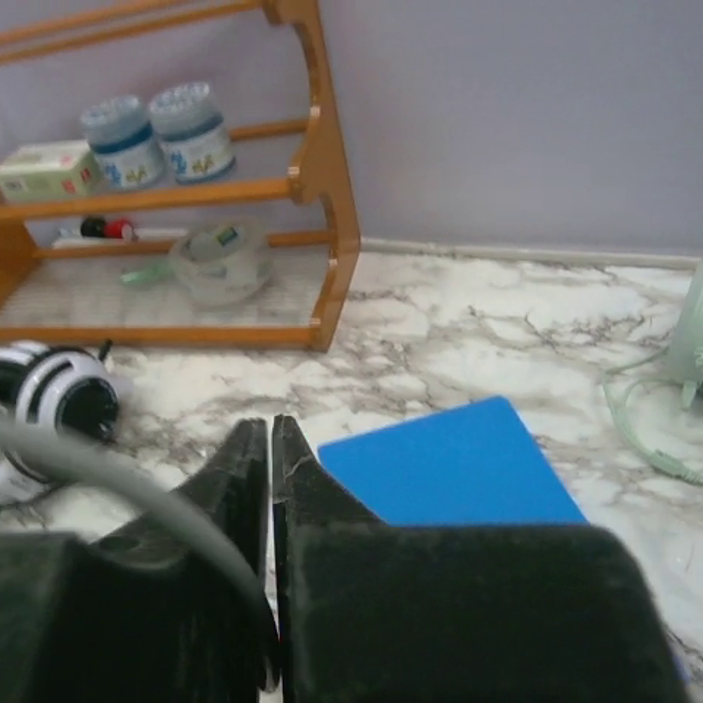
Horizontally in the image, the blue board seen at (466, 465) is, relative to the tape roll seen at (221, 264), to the right.
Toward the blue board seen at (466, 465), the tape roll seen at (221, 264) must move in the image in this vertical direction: down.
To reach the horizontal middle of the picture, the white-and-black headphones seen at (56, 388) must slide right.
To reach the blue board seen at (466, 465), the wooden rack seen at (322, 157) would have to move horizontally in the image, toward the right.
